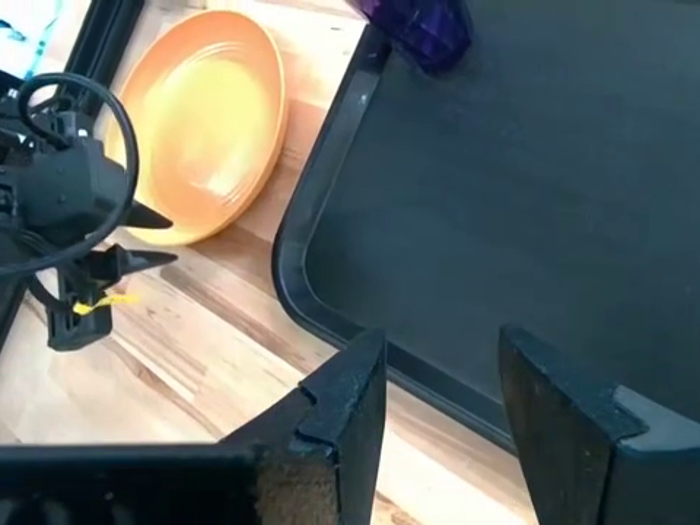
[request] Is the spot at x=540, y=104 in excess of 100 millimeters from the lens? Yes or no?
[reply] yes
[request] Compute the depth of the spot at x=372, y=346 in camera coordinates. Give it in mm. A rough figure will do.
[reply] 92
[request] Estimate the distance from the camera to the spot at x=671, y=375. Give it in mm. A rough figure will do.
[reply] 273
